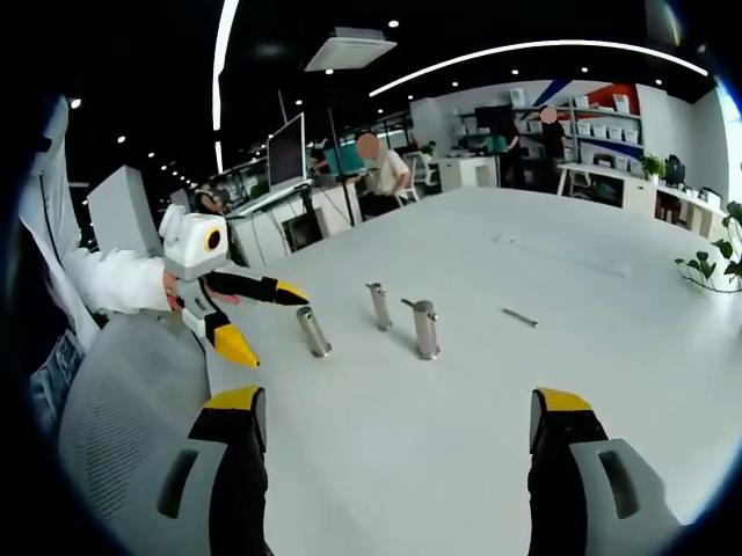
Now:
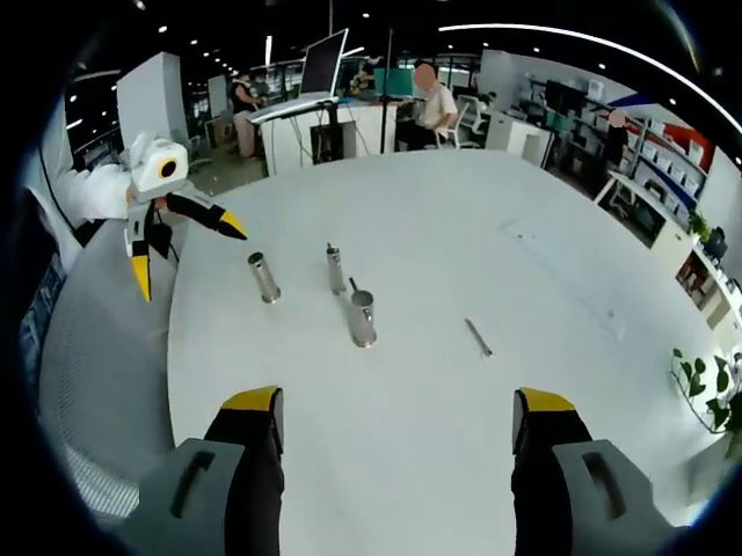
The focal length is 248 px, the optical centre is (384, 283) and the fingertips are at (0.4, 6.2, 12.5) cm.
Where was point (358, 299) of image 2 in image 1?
[420, 306]
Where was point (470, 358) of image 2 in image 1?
[522, 334]
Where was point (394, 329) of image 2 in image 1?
[452, 335]
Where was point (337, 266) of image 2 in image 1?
[383, 302]
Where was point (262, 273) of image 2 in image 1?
[312, 326]
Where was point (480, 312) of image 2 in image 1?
[510, 300]
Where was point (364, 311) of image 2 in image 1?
[428, 315]
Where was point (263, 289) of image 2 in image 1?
[314, 343]
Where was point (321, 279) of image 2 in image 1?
[365, 321]
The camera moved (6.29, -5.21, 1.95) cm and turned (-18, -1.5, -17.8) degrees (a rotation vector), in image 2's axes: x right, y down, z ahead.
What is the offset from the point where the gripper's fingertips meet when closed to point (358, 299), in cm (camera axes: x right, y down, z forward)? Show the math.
Same point in image 1: (420, 306)
Lens distortion: small
Without the rotation = (420, 306) rotated by (18, 1.5, 17.8) degrees = (430, 240)
Parallax in x = 430 − 358 = 72 px
Pixels from centre = 430 − 384 = 46 px
Depth = (focal length × move right − pixels from centre × move ahead) / parallax = (248 × 6.29 − 46 × 1.95) / 72 = (1559.92 − 89.7) / 72 = 1470.22 / 72 = 20.4 cm
Right of the camera = (x − centre x) × depth / focal length = (358 − 384) × 20.4 / 248 = -2.1 cm
Down from the camera = (y − centre y) × depth / focal length = (299 − 283) × 20.4 / 248 = 1.3 cm
Offset = (right, down, depth) − fingertips = (-2.1, 1.3, 20.4) − (0.4, 6.2, 12.5) = (-2.5, -4.9, 7.9) cm
Would the fingertips close on that exact spot? no
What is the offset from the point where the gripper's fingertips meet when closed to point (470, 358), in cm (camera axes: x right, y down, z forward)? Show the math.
Same point in image 1: (522, 334)
Lens distortion: too large to triangulate
Depth ≈ 23.8 cm
Right of the camera ≈ 8.9 cm
Down from the camera ≈ 7.7 cm
Offset = (right, down, depth) − fingertips = (8.9, 7.7, 23.8) − (0.4, 6.2, 12.5) = (8.5, 1.5, 11.3) cm
Would the fingertips close on that exact spot? no
